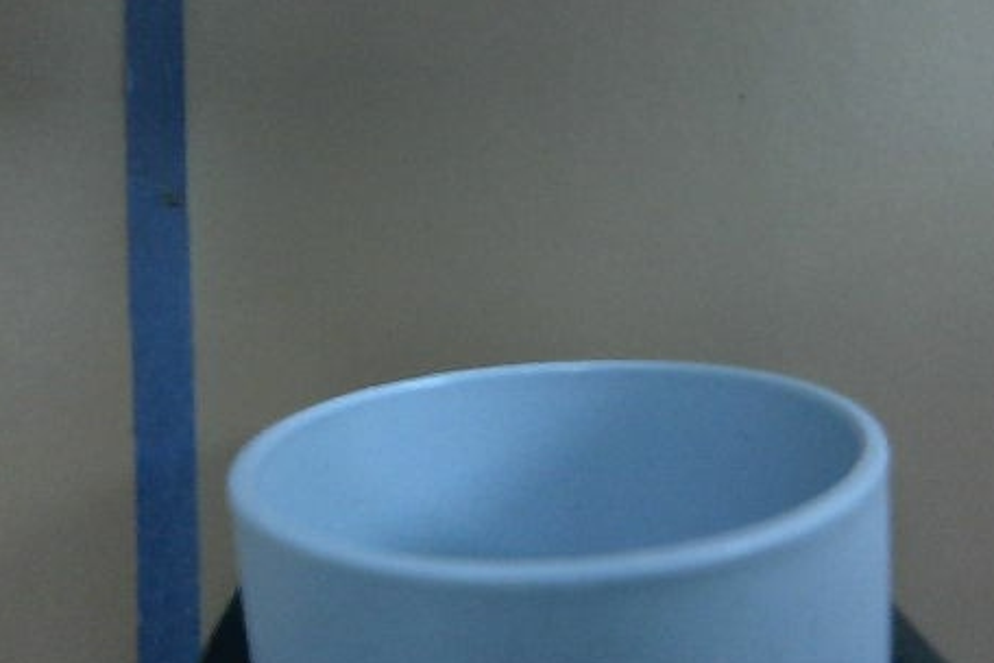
You're looking through the wrist camera. How would you move to aim straight at the pale blue cup @ (578,544)? Roughly is fine. -> Right 0 cm and up 1 cm.
Estimate depth: the pale blue cup @ (578,544). Roughly is fine. -> Roughly 15 cm.
